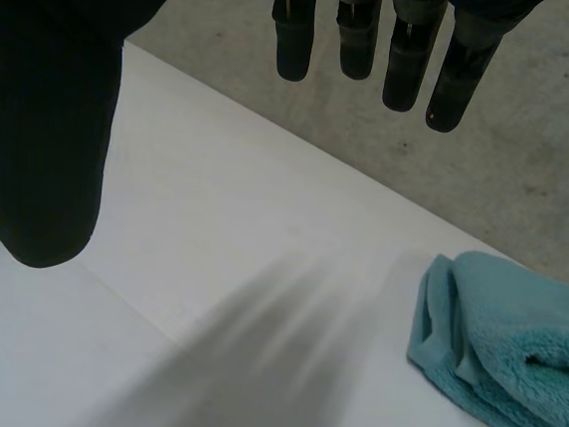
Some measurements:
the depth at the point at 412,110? about 65.0 cm
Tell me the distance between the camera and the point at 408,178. about 67.9 cm
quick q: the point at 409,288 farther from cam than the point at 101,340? yes
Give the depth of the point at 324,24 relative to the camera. about 67.9 cm
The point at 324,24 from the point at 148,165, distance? about 45.2 cm
